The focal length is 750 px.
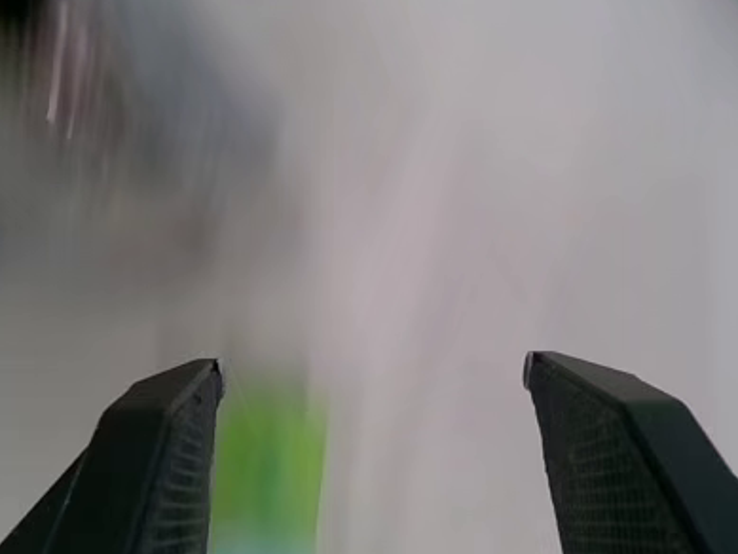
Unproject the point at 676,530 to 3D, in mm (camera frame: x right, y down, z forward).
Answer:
(26, 22, 63)

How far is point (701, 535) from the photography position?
0.061 m

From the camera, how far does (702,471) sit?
0.066 meters

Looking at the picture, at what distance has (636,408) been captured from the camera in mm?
74

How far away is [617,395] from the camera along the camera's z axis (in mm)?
77

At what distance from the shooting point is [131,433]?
7.2 centimetres

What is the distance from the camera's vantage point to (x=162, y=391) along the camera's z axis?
8.1cm

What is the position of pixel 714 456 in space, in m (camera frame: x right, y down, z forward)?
(0.031, 0.016, 0.067)

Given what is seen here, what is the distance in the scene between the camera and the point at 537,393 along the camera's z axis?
0.333 feet

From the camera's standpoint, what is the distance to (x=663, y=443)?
6.9 centimetres

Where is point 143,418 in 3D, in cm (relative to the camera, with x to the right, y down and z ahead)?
(-2.3, 1.4, 7.4)

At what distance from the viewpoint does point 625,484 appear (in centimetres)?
7.2
